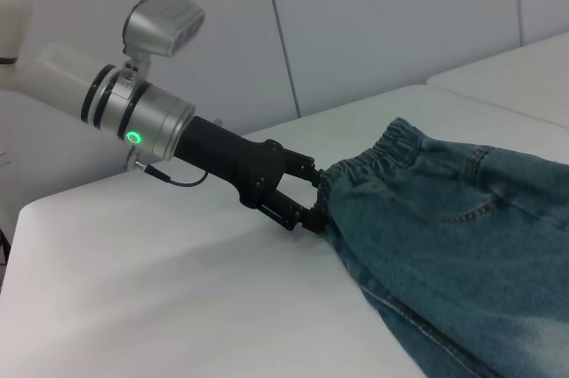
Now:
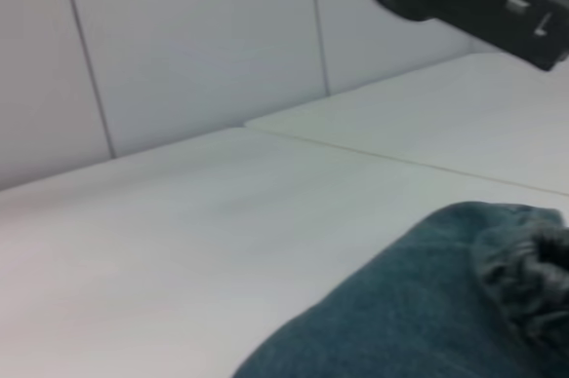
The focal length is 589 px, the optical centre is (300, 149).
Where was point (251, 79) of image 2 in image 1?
[434, 29]
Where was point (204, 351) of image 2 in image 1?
[390, 351]
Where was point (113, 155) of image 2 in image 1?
[299, 110]
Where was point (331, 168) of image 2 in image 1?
[521, 139]
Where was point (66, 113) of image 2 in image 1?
[258, 72]
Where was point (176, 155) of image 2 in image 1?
[357, 112]
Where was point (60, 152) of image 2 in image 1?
[253, 108]
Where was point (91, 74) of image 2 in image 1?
[279, 34]
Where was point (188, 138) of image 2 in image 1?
[369, 92]
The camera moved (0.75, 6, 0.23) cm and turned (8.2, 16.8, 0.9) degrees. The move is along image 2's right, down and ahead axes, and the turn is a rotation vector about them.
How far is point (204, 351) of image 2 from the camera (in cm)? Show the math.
Match in image 1: (390, 351)
Lens distortion: small
Corrected for the turn = (390, 351) rotated by (-8.2, -16.8, -0.9) degrees = (220, 450)
Parallax in y = 450 - 351 = 99 px
Pixels from centre = 450 - 149 = 301 px
Depth = (focal length * move down - pixels from centre * move ahead) / parallax = (589 * 6 - 301 * 0.23) / 99 = (3534 - 69.23) / 99 = 3464.77 / 99 = 35.0 cm
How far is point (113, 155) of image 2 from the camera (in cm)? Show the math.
Match in image 1: (299, 110)
Lens distortion: small
Corrected for the turn = (299, 110) rotated by (-8.2, -16.8, -0.9) degrees = (121, 197)
Parallax in y = 197 - 155 = 42 px
Pixels from centre = 197 - 149 = 48 px
Depth = (focal length * move down - pixels from centre * move ahead) / parallax = (589 * 6 - 48 * 0.23) / 42 = (3534 - 11.04) / 42 = 3522.96 / 42 = 83.9 cm
